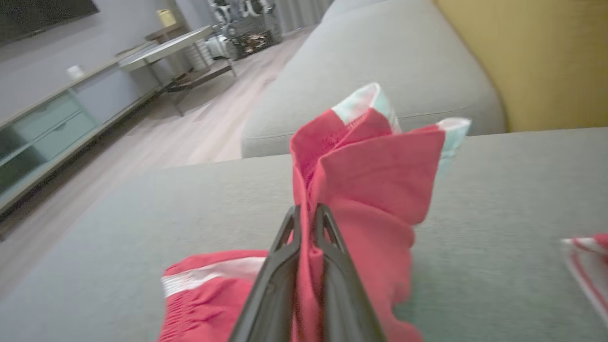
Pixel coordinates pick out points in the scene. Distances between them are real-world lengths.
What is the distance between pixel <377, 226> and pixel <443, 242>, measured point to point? 4.6 inches
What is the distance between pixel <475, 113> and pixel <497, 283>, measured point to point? 14.3 inches
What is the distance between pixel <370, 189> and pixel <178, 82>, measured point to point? 123.0 inches
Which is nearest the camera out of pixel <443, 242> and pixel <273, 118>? pixel <443, 242>
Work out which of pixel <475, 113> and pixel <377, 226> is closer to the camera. pixel <377, 226>
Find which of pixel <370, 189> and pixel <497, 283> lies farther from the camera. pixel <497, 283>
